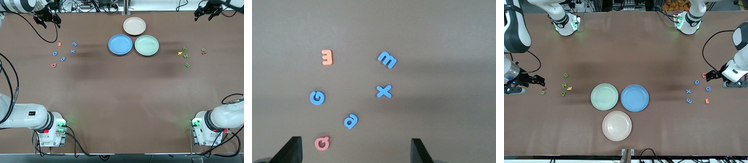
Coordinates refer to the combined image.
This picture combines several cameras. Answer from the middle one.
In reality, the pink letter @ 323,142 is 3cm wide.
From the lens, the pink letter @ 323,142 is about 43cm away.
